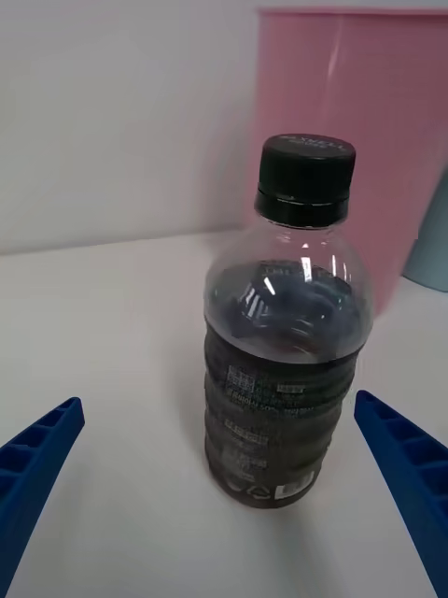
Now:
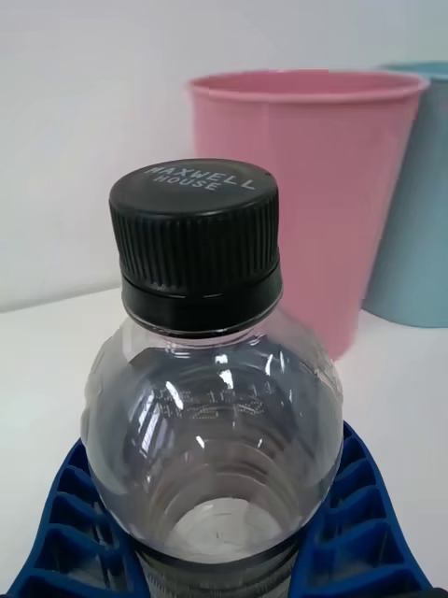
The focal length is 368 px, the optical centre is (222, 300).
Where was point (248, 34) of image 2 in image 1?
out of view
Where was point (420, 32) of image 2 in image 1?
out of view
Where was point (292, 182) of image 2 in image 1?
[370, 99]
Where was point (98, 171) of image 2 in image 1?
[148, 109]
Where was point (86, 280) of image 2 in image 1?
[124, 225]
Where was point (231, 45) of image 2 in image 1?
out of view
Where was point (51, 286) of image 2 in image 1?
[90, 228]
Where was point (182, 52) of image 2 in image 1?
out of view
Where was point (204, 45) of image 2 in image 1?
out of view
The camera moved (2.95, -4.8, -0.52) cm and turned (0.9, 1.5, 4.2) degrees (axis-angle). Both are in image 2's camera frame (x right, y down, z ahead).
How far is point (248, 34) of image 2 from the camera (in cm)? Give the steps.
Match in image 1: out of view, so can't triangulate
Depth ≈ 34.7 cm
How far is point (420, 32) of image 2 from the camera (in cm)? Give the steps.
Match in image 1: out of view, so can't triangulate
Depth ≈ 39.6 cm
